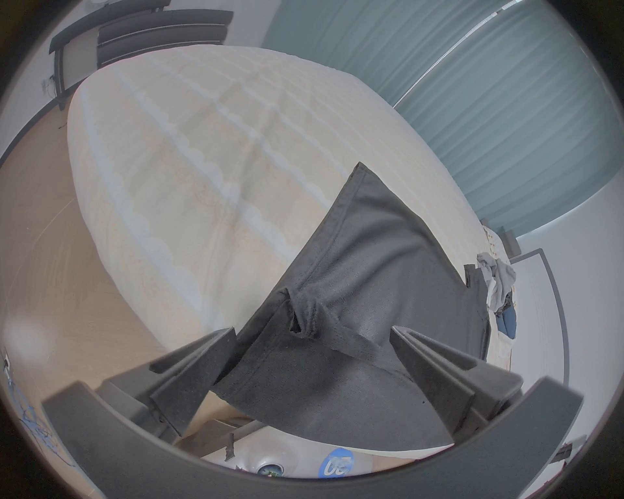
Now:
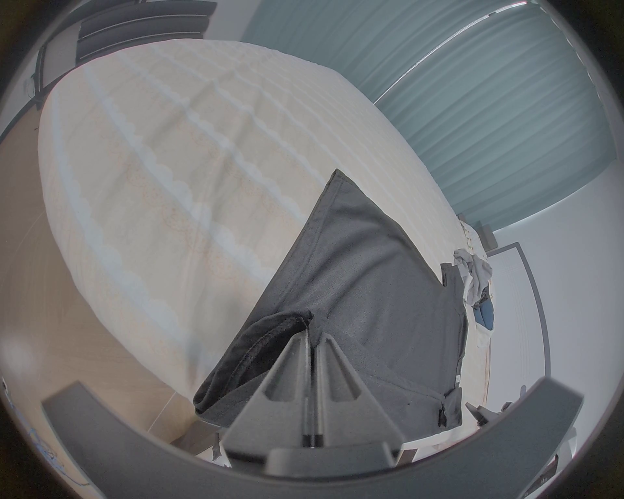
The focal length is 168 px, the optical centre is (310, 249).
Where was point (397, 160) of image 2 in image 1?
[418, 160]
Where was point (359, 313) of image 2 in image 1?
[383, 299]
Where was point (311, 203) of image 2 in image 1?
[335, 191]
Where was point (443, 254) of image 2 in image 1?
[466, 255]
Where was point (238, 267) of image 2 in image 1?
[263, 241]
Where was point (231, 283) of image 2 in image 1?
[256, 256]
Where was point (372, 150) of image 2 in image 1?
[392, 149]
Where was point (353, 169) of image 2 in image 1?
[375, 165]
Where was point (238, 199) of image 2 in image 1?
[266, 181]
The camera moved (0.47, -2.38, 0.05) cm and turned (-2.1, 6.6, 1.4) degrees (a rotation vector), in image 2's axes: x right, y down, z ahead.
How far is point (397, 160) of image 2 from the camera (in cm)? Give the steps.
Same point in image 1: (418, 160)
Lens distortion: too large to triangulate
Estimated depth: about 50.8 cm
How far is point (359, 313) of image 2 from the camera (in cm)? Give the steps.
Same point in image 1: (383, 299)
Lens distortion: small
With the camera's turn undone = (383, 299) rotated by (2.1, -6.6, -1.4) degrees = (361, 289)
Disparity in y = 289 - 313 = -24 px
Pixels from centre = 289 - 249 = 40 px
Depth = (focal length * move down - pixels from centre * move ahead) / disparity = (168 * (-2.38) - 40 * 0.05) / (-24) = (-399.84 - 2) / (-24) = -401.84 / (-24) = 16.7 cm
